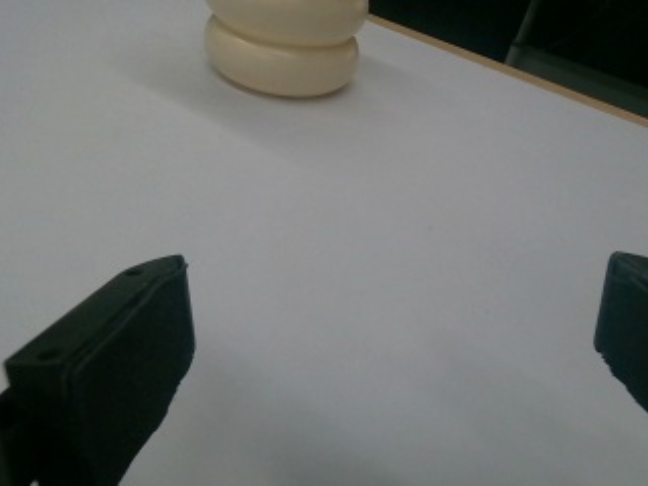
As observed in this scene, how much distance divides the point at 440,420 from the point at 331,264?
74 millimetres

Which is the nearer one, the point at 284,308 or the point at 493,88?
the point at 284,308

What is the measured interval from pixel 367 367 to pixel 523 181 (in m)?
0.170

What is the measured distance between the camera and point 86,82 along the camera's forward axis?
0.263 metres

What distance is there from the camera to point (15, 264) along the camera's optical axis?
0.159 m

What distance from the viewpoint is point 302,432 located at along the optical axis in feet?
0.424

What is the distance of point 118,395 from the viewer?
6.8cm

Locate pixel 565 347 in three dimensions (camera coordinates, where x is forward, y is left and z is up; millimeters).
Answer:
(167, -96, -41)

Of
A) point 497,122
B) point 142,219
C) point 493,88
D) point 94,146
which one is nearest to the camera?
point 142,219

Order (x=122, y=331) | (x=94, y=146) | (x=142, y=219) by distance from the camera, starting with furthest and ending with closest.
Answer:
(x=94, y=146), (x=142, y=219), (x=122, y=331)

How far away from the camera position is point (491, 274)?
192 millimetres

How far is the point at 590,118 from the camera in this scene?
0.348m

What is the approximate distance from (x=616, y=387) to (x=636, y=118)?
0.385 m

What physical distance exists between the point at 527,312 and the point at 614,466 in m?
0.062

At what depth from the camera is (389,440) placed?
0.430 ft

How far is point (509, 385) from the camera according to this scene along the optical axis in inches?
5.92

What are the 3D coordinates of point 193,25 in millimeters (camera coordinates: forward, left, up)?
(358, 103, 174)

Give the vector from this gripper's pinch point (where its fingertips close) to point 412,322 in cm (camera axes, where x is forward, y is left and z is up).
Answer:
(5.4, -1.7, -2.4)

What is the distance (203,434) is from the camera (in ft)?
0.411

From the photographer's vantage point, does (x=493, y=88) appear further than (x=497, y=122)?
Yes

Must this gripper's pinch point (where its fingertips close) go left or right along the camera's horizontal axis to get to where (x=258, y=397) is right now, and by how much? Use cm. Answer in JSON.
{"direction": "left", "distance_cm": 3.7}

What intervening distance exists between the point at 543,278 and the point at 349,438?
12.1cm

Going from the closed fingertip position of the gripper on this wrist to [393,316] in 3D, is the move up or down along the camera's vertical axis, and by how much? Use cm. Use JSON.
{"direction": "down", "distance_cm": 2.2}

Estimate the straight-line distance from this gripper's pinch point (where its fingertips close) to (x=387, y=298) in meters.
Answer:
0.063

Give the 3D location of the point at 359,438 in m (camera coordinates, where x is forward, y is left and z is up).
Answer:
(0.130, -0.011, -0.058)

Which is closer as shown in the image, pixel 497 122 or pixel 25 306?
pixel 25 306

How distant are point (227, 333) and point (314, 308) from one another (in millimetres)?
32
